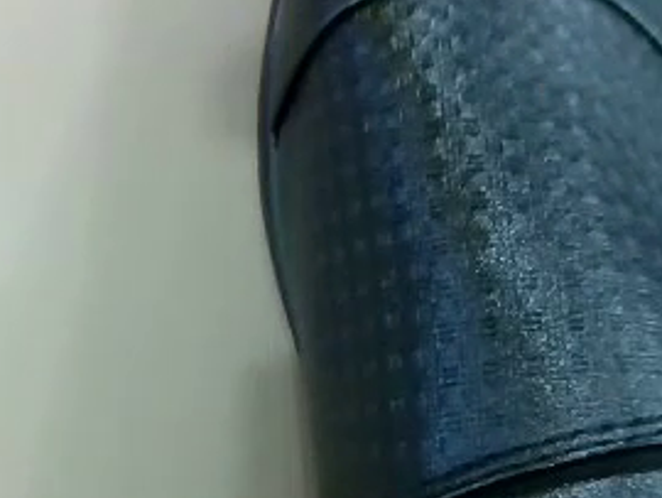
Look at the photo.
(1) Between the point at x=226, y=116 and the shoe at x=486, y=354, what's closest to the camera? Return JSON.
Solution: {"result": "shoe at x=486, y=354"}
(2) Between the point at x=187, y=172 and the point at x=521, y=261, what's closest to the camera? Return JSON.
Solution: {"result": "point at x=521, y=261"}
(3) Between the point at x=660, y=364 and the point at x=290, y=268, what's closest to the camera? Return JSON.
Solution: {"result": "point at x=660, y=364"}
